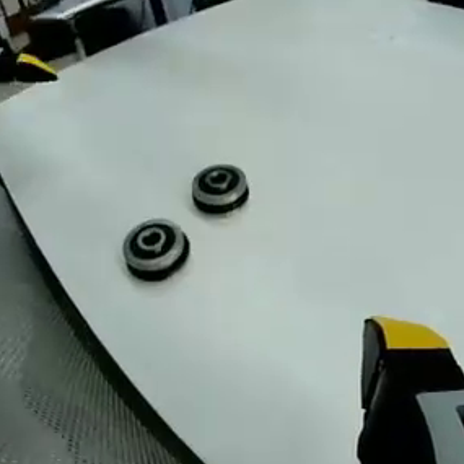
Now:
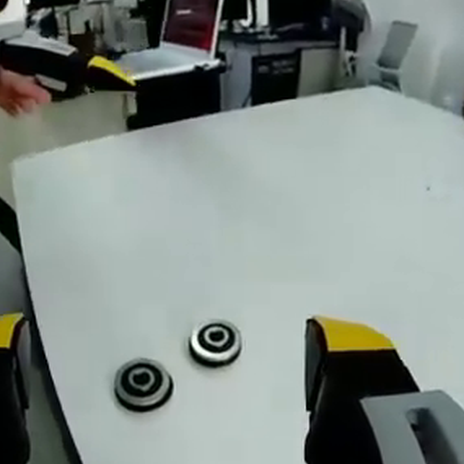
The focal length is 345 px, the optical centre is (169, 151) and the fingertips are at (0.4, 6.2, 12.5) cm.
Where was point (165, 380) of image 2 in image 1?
[177, 235]
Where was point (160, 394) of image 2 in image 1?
[175, 252]
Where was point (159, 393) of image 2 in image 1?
[174, 251]
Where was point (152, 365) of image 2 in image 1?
[160, 224]
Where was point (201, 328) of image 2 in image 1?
[200, 175]
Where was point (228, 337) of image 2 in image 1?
[232, 178]
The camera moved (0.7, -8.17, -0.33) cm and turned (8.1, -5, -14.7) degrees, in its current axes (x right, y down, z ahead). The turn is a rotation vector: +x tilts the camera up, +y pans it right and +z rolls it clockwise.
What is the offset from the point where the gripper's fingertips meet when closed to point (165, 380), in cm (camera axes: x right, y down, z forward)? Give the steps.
In image 1: (177, 235)
Lens distortion: too large to triangulate
Depth ≈ 21.4 cm
Right of the camera ≈ -0.3 cm
Down from the camera ≈ 16.9 cm
Offset = (right, down, depth) - fingertips = (-0.3, 16.9, 21.4) - (0.4, 6.2, 12.5) = (-0.7, 10.7, 8.9) cm
Between the fingers? no
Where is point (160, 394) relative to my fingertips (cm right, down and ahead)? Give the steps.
In image 1: (175, 252)
Lens distortion: too large to triangulate
Depth ≈ 20.3 cm
Right of the camera ≈ -0.6 cm
Down from the camera ≈ 17.5 cm
Offset = (right, down, depth) - fingertips = (-0.6, 17.5, 20.3) - (0.4, 6.2, 12.5) = (-1.0, 11.3, 7.8) cm
Between the fingers? no
